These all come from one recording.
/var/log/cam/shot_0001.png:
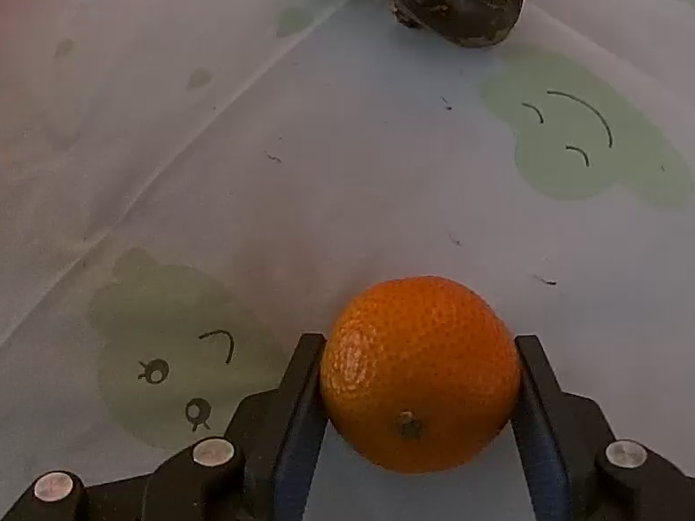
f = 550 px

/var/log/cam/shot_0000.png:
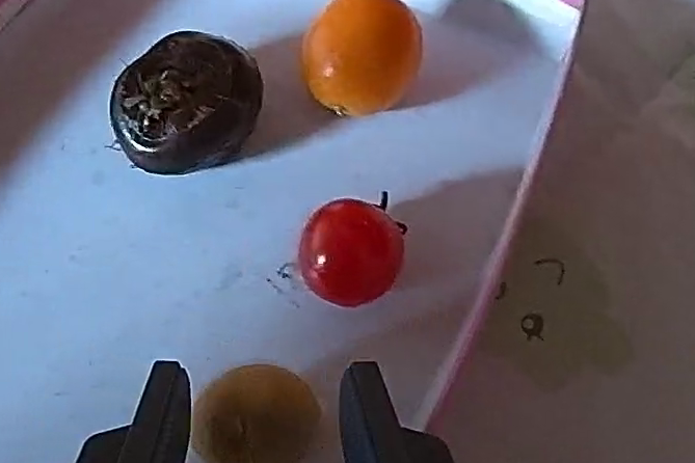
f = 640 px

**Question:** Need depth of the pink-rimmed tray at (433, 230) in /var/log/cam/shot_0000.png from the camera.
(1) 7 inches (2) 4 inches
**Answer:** (1) 7 inches

